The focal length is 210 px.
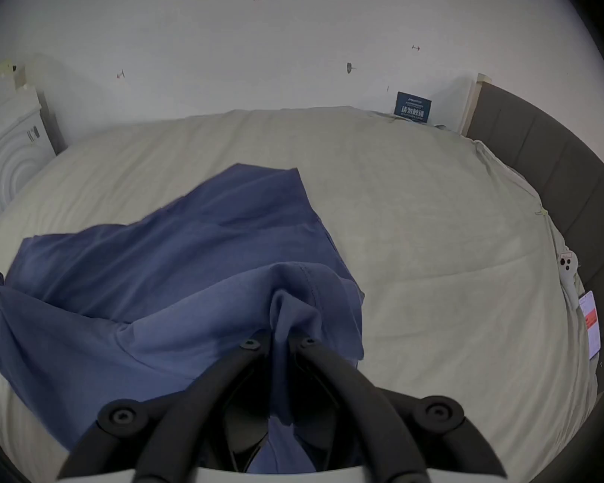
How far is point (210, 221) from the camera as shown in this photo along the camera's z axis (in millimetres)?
240

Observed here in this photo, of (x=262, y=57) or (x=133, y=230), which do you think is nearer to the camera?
(x=133, y=230)

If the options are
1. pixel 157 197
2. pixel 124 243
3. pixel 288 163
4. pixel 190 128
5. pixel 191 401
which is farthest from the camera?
pixel 190 128

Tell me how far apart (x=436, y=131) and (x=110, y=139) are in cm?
126.4

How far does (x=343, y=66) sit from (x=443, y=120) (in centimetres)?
53.0

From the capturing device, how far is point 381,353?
6.84 inches

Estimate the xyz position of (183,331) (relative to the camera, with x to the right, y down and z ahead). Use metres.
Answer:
(-0.087, 0.069, 0.132)

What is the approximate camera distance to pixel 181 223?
0.23m

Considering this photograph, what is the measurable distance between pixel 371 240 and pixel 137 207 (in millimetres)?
360

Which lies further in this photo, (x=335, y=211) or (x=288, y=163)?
(x=288, y=163)

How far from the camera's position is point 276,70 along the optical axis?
0.62m

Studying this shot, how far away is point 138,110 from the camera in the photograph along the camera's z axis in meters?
0.64

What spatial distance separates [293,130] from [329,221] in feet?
1.14

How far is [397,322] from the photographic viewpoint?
19.4 centimetres

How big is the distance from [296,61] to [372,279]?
810 millimetres

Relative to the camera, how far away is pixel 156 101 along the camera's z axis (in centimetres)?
63.5

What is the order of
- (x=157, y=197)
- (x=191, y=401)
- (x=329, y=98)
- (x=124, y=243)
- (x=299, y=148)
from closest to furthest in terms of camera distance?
(x=191, y=401), (x=124, y=243), (x=157, y=197), (x=299, y=148), (x=329, y=98)

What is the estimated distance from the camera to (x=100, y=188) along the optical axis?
0.31m

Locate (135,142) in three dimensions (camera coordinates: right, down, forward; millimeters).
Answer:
(-520, -317, 479)

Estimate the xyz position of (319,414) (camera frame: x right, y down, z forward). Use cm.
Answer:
(0.8, 6.6, 6.3)

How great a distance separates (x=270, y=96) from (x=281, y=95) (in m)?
0.04

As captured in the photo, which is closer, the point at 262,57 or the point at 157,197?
the point at 157,197

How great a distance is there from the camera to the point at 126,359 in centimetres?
12.7
